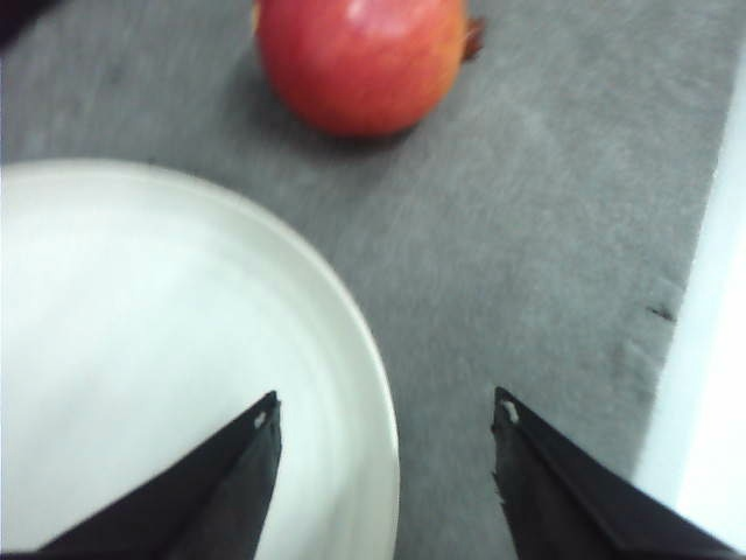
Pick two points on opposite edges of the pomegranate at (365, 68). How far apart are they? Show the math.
True span ≈ 7.4 cm
Endpoints: (264, 68), (458, 68)
Apparent span = 458 − 264 = 194 px
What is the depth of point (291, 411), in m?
0.173
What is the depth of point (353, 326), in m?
0.172
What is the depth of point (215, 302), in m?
0.188
